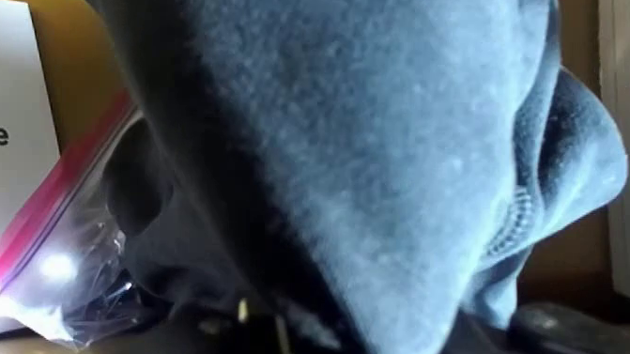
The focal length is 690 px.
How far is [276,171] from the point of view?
0.110 m

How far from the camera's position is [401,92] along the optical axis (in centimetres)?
11.5

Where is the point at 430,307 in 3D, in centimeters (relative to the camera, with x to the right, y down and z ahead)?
(1.8, 2.1, 11.4)

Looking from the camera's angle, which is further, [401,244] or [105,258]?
[105,258]

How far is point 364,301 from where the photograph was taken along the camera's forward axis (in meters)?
0.110

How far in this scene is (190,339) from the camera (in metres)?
0.114

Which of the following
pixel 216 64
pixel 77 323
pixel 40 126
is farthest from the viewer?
pixel 40 126

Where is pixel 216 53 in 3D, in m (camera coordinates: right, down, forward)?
(-0.016, -0.019, 0.109)

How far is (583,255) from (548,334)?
1.769 feet

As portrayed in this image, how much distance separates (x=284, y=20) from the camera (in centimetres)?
11.2

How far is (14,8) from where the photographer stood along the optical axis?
2.062 ft

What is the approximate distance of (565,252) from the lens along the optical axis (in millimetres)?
630

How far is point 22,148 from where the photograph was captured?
23.31 inches

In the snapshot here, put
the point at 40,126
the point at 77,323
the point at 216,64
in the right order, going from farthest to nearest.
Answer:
the point at 40,126 > the point at 77,323 > the point at 216,64

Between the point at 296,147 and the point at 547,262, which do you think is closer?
the point at 296,147

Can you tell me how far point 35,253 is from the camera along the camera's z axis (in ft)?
1.716

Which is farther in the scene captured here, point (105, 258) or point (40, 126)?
point (40, 126)

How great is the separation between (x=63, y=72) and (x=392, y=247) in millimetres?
606

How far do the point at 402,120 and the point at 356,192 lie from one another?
0.045ft

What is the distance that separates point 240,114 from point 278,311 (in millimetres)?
33

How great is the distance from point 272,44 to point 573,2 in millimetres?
591

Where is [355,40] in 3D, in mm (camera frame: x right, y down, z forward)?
(6, -22, 113)
